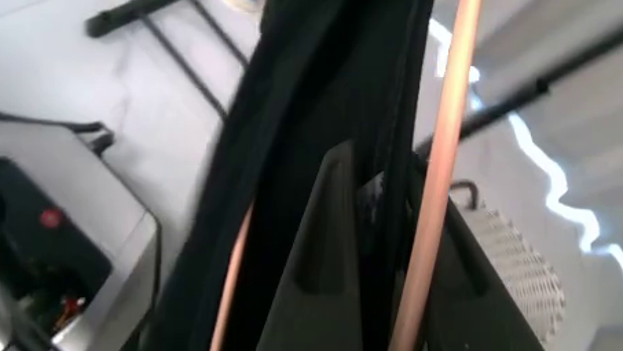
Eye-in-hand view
depth of point x=603, y=91 = 48.5in.
distance from point x=165, y=181 to point x=603, y=91 = 48.4in.
real distance point x=554, y=208 to point x=11, y=125 = 59.6in.
point x=11, y=125 depth value = 31.8in.
Euclidean distance point x=112, y=29 to point x=504, y=84 = 47.3in.
